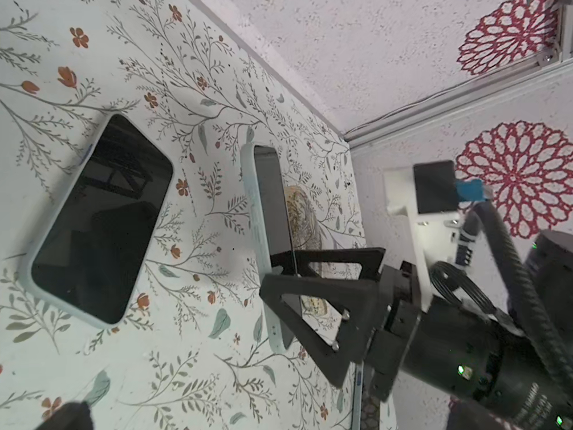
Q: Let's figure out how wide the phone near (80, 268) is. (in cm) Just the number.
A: 6.7
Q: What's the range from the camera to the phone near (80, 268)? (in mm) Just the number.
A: 241
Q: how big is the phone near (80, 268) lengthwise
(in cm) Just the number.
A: 13.8
